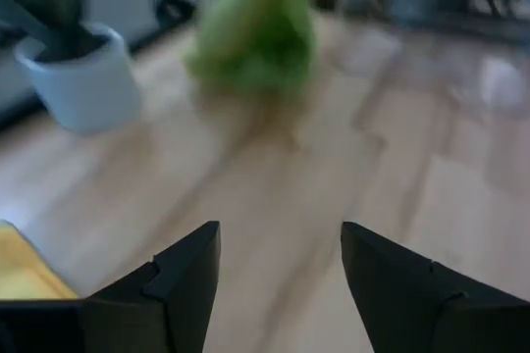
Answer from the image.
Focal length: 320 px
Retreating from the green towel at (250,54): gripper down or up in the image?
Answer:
down
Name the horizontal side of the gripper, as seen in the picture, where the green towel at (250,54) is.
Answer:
left
